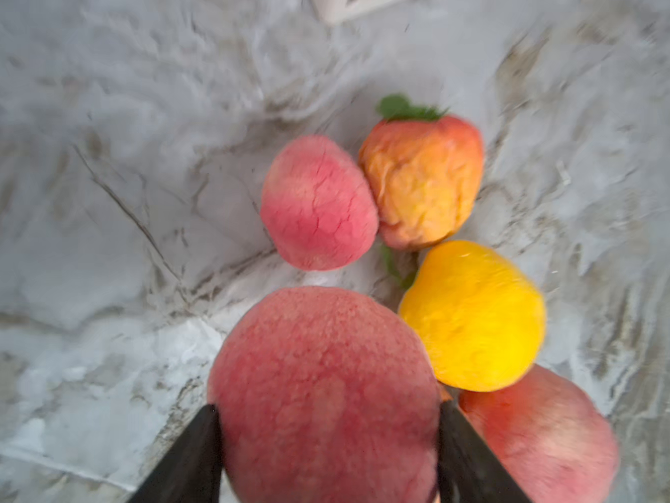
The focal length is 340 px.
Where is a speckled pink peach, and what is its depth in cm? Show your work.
Location: (320, 214)
Edge pixels: (286, 145), (346, 264)
Size in pixels = sqrt((346 - 286)^2 + (264 - 145)^2) = 133 px
Real size ≈ 6.0 cm
Depth = focal length * real size / size in pixels = 340 * 6.0 / 133 = 15.3 cm
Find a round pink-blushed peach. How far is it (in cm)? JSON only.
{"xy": [544, 429], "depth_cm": 15.6}
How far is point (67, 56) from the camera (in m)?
0.188
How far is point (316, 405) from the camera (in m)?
0.081
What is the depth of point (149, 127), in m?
0.194
